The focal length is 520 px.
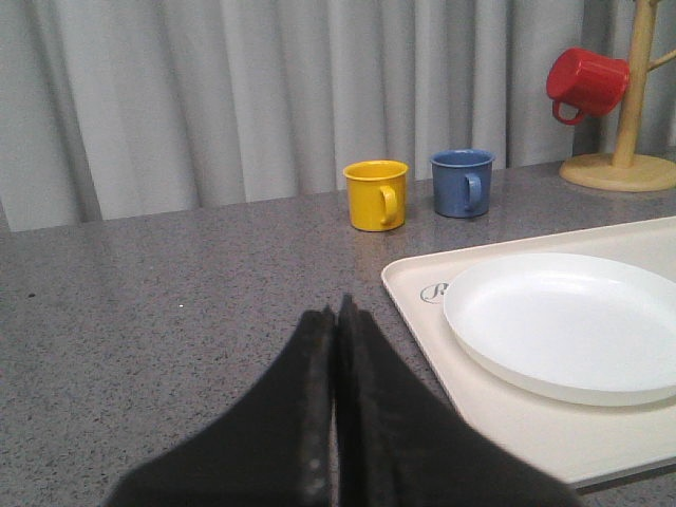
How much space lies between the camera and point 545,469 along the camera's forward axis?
0.285 m

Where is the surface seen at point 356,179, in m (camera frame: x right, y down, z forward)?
(0.021, -0.060, 0.609)

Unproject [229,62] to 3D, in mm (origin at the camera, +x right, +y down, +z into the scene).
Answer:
(-149, -228, 708)

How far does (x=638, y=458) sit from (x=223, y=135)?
0.632 meters

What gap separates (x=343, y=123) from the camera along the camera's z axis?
0.761m

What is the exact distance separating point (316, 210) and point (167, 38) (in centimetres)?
30.3

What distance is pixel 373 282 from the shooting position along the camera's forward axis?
505mm

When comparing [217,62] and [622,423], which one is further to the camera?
[217,62]

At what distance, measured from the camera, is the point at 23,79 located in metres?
0.673

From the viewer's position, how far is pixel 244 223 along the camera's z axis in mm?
692

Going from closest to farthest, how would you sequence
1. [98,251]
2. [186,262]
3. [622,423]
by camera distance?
[622,423] < [186,262] < [98,251]

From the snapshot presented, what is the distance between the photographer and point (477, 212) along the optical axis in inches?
25.29

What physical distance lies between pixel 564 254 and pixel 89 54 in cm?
61.3

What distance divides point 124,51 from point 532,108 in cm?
59.9

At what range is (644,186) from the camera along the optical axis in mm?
672

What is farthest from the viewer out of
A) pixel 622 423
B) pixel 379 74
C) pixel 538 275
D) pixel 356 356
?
pixel 379 74

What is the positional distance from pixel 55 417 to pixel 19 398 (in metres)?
0.046

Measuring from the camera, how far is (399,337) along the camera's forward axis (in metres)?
0.413

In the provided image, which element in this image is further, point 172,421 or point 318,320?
point 172,421

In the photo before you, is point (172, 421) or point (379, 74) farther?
point (379, 74)

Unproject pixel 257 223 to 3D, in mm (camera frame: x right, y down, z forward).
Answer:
(-109, -9, 688)

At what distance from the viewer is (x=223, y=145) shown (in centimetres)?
75.8

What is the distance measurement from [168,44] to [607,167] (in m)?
0.634
